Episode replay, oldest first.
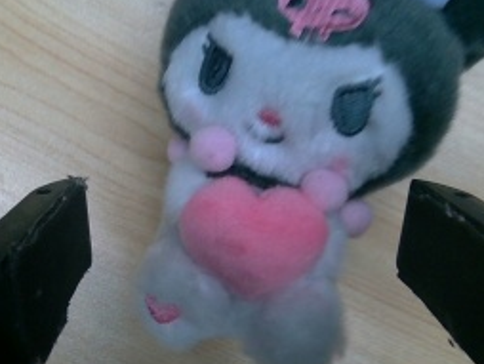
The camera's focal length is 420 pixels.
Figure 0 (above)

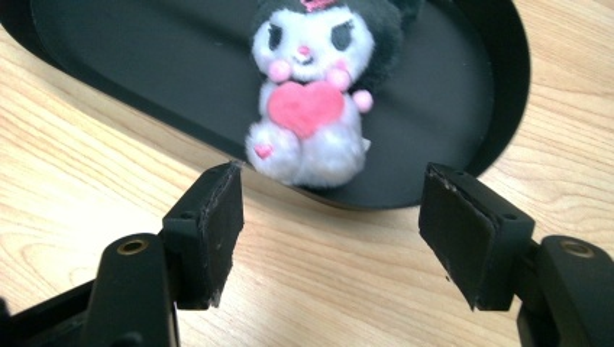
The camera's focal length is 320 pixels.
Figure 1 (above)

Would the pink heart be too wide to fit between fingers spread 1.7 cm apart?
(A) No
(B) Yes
(B) Yes
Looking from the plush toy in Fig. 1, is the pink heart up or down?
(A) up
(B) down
(B) down
